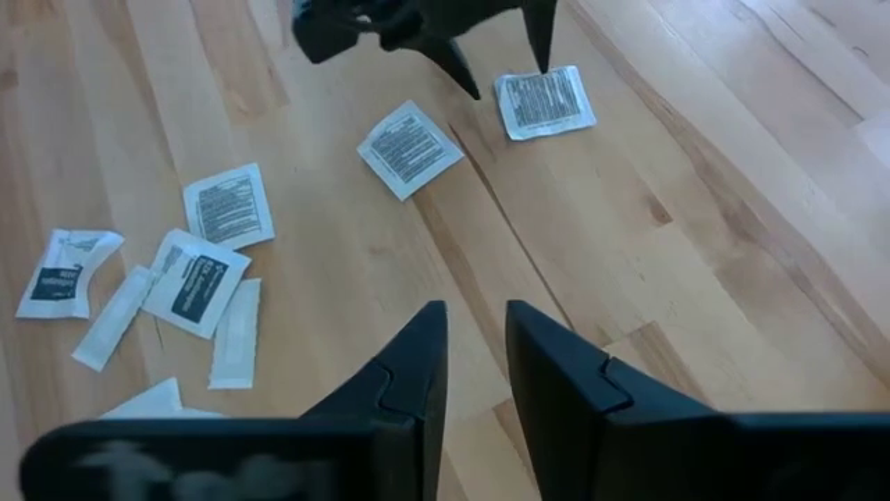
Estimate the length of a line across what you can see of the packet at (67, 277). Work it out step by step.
True size ≈ 5.5 cm
Edges: (50, 318), (89, 231)
Apparent size = √((89 - 50)² + (318 - 231)²) = 95 px
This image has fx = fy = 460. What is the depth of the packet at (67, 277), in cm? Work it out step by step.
Depth = focal length · true size / apparent size = 460 · 5.5 / 95 = 26.6 cm
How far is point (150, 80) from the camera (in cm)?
32.6
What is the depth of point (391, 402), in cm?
6.1
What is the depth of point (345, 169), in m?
0.29
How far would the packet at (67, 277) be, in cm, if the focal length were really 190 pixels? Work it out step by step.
Depth = focal length · true size / apparent size = 190 · 5.5 / 95 = 11.0 cm
